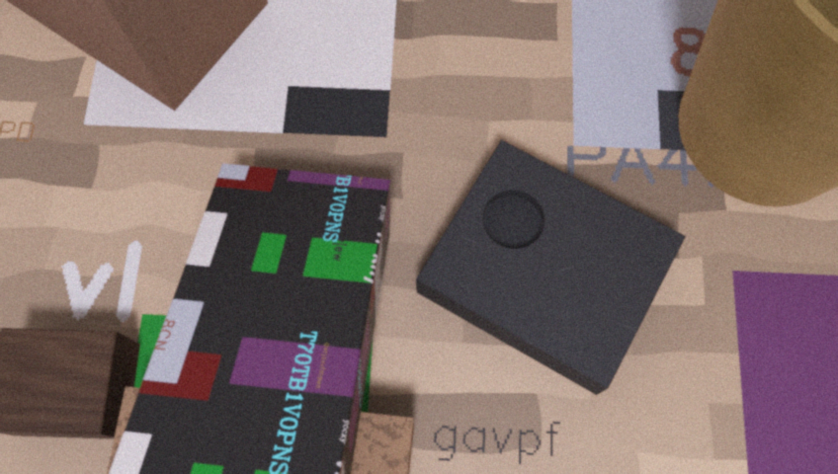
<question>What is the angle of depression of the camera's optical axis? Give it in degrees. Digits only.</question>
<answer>72</answer>
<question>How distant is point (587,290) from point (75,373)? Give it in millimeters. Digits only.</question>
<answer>160</answer>
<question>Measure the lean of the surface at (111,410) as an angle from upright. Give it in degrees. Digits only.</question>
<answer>0</answer>
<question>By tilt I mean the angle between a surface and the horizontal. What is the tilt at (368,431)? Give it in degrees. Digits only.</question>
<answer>0</answer>
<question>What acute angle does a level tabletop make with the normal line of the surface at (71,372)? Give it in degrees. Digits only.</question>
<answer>90</answer>
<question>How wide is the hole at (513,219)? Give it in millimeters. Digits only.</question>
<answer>20</answer>
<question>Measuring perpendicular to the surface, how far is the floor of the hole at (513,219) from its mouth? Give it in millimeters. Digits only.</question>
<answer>6</answer>
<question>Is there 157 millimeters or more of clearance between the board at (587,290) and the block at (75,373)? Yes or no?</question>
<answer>no</answer>
